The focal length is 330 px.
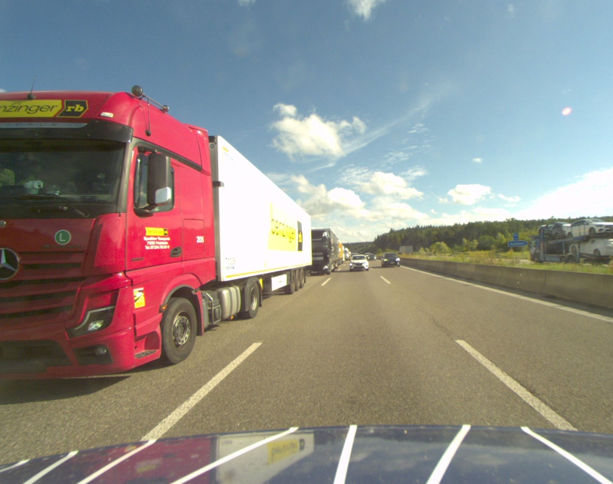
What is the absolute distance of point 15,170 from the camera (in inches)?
226

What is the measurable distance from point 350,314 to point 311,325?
1519 millimetres

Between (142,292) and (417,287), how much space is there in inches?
527

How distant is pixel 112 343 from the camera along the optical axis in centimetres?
410

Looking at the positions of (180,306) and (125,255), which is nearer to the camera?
(125,255)

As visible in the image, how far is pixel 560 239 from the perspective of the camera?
2720 centimetres

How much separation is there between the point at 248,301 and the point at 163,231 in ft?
12.2

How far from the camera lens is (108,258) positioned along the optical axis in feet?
13.5

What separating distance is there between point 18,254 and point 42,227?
41 cm

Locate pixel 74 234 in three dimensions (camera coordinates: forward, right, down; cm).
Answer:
(404, -246, -6)

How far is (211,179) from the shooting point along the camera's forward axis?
6863 mm

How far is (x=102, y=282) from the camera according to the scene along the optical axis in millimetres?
4034

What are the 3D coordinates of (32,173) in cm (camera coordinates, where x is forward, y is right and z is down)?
(587, -411, -103)

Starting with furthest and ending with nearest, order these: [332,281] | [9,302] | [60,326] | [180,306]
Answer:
[332,281], [180,306], [9,302], [60,326]

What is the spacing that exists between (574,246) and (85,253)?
35188mm

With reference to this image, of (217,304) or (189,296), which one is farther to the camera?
(217,304)

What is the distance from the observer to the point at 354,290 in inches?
603

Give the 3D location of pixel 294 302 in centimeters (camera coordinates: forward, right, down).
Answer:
(1237, -35, 224)

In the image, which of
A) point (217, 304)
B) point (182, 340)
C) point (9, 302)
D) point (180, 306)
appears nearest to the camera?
point (9, 302)

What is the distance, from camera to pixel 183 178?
18.5 ft

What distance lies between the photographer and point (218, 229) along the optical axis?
22.5 ft

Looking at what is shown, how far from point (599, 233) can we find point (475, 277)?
45.5 feet
